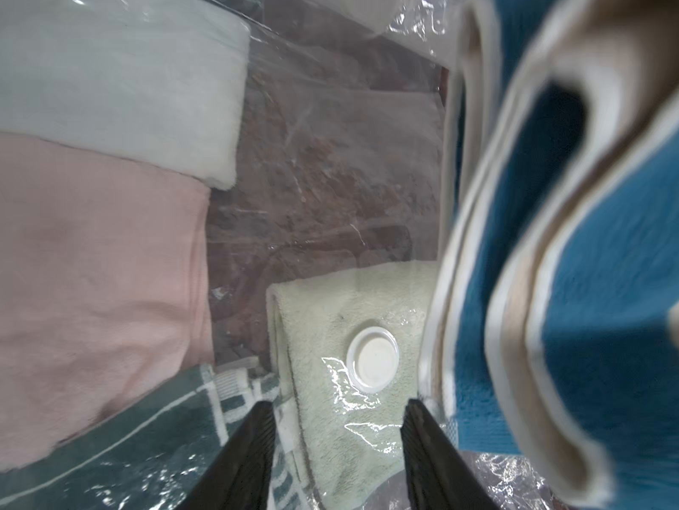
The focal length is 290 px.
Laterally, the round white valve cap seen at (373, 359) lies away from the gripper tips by 33 mm right.
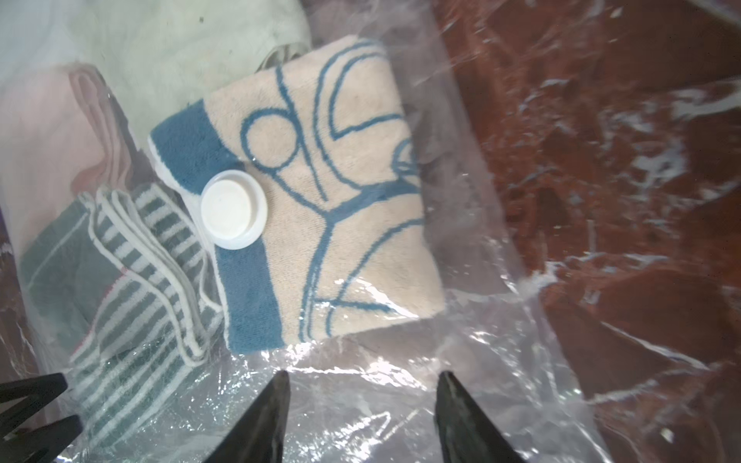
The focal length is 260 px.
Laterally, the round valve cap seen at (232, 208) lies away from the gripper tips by 80 mm left.
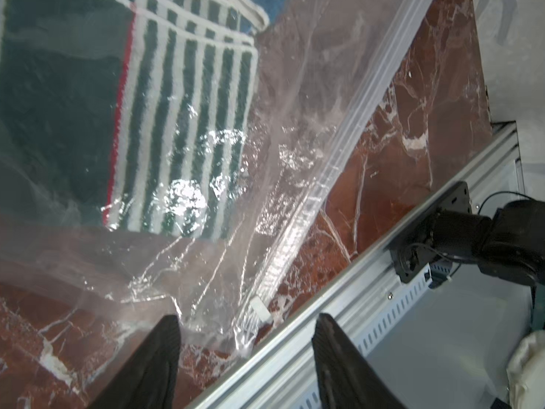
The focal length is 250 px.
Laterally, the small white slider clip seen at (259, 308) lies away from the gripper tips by 15 mm right.
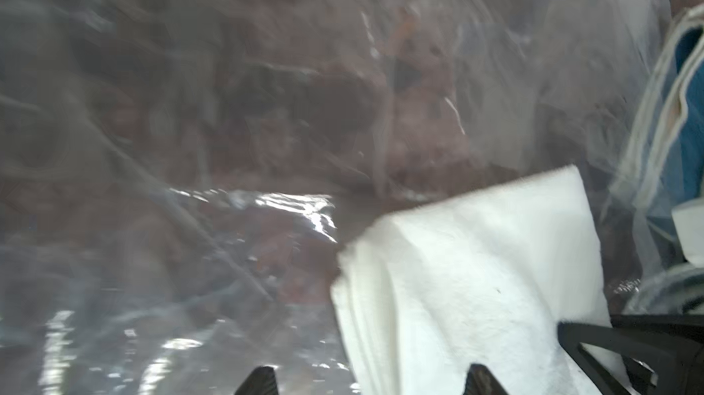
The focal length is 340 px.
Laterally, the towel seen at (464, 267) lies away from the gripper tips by 57 mm right.
